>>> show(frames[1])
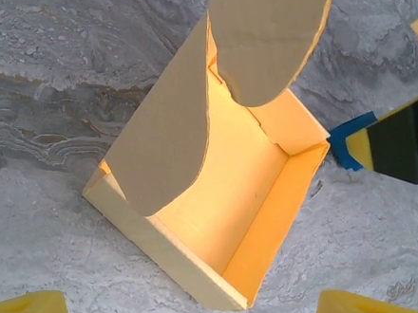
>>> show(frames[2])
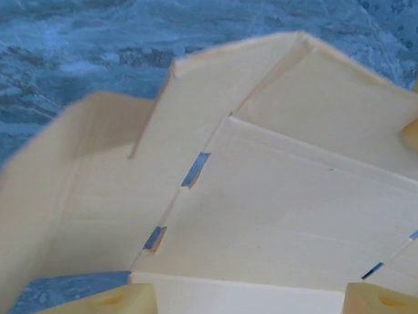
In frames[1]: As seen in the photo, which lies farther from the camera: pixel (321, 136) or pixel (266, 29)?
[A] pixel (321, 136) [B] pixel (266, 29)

[A]

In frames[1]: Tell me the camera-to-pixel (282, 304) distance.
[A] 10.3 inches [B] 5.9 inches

[A]

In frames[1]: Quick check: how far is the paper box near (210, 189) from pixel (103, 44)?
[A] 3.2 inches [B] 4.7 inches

[B]

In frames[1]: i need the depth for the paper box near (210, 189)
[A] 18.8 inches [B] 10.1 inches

[B]

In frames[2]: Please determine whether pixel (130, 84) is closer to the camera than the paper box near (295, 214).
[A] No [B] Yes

[A]

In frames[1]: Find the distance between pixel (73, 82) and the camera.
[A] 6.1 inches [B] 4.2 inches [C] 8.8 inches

[C]

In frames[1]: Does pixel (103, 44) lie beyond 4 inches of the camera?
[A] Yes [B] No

[A]

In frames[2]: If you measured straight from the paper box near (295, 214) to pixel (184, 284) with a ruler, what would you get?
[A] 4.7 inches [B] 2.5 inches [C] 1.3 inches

[B]

